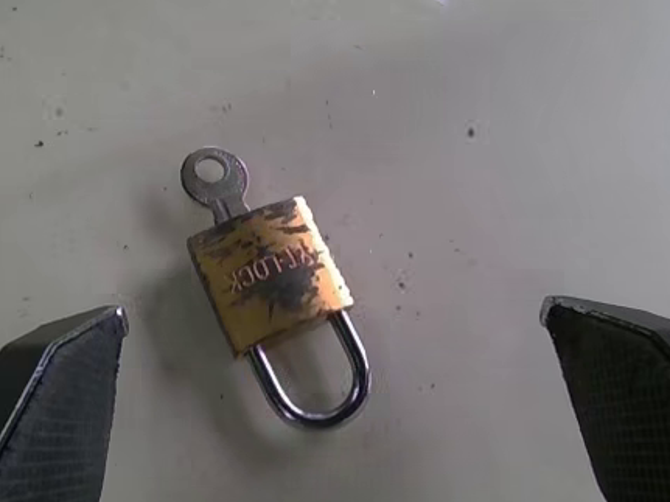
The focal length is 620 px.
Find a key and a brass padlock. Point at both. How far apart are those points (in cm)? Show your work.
Key: at (215, 179), depth ≈ 12.7 cm
Brass padlock: at (268, 275), depth ≈ 11.0 cm
Gap across the image ≈ 2.3 cm
Depth gap = 12.7 - 11.0 = 1.7 cm
Straight-line distance = sqrt(gap across the image^2 + depth gap^2) = sqrt(2.3^2 + 1.7^2) = 2.9 cm
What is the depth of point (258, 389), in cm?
11.6
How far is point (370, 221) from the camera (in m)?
0.131
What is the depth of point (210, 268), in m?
0.111
